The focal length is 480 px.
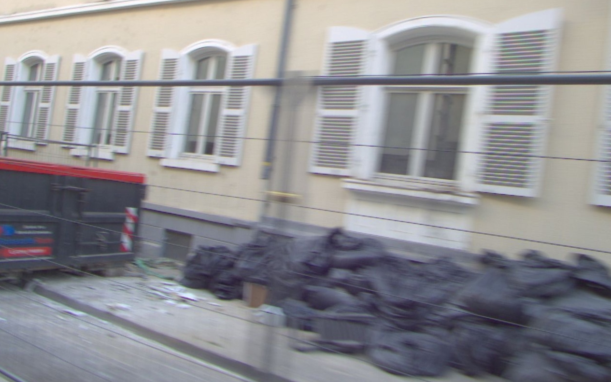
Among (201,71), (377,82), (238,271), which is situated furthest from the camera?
(201,71)

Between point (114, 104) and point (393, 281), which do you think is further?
point (114, 104)

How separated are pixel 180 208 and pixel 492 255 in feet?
17.9

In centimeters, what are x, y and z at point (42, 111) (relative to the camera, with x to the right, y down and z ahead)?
(-615, -179, 1140)

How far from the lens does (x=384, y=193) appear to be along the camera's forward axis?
6505 millimetres

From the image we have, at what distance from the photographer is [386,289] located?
5767mm

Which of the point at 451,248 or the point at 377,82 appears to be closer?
the point at 377,82

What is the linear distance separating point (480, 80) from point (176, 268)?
7.71 metres

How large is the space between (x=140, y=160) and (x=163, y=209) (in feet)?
4.13

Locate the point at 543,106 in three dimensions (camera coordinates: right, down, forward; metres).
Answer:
(2.81, -0.96, 5.58)

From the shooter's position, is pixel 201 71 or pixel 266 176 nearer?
pixel 266 176

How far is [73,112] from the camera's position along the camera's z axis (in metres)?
10.6

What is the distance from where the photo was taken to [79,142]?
34.6 ft

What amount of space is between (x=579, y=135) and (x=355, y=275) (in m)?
3.11

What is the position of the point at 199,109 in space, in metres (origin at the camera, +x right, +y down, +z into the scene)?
(-2.09, -1.54, 9.55)

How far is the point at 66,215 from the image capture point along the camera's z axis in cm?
630

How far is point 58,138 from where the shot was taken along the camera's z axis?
10924mm

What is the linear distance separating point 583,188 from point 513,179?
0.76 meters

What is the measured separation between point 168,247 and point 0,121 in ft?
21.8

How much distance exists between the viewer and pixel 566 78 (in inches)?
56.7

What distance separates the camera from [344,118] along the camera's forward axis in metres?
7.03

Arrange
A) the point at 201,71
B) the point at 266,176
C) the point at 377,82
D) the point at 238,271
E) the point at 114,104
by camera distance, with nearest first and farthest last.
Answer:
1. the point at 377,82
2. the point at 238,271
3. the point at 266,176
4. the point at 201,71
5. the point at 114,104

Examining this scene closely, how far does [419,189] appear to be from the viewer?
21.5 feet
